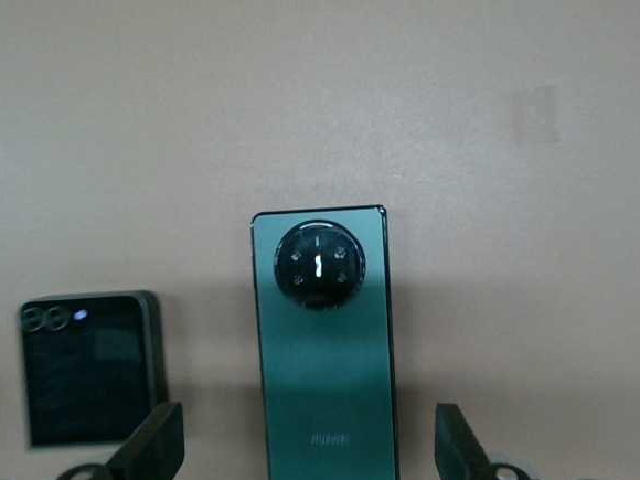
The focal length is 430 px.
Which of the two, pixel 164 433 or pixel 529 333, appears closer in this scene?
pixel 164 433

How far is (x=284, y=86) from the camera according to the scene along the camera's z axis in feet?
0.750

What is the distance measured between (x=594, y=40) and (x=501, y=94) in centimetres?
5.3

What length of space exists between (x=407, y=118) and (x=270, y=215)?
8.8cm

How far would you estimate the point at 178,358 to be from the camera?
23.9cm

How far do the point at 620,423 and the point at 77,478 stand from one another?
0.252 metres

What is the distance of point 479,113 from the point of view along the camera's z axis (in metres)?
0.220

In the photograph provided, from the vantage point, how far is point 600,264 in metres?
0.218

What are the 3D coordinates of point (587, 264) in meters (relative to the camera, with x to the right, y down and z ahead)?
(0.141, 0.013, 0.218)

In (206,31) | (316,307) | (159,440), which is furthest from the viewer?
(206,31)

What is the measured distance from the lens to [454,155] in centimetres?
22.2

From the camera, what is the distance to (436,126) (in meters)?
0.222

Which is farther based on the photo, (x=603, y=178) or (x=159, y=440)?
(x=603, y=178)

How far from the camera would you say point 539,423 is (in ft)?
0.731

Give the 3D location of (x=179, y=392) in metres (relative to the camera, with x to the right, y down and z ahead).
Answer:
(-0.079, 0.086, 0.240)

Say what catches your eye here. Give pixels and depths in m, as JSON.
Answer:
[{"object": "long dark-green phone", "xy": [328, 347], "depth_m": 0.209}, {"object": "squarish black phone", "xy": [87, 369], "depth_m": 0.226}]

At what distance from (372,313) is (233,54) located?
15.4 centimetres

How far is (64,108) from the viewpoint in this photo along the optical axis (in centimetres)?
23.9
